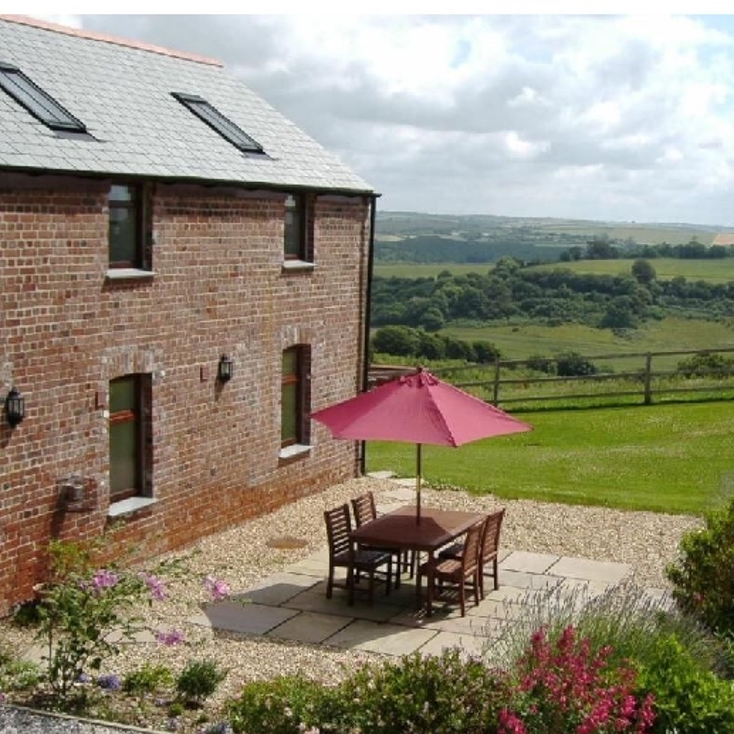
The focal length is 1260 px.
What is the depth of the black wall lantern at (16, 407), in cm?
1129.7
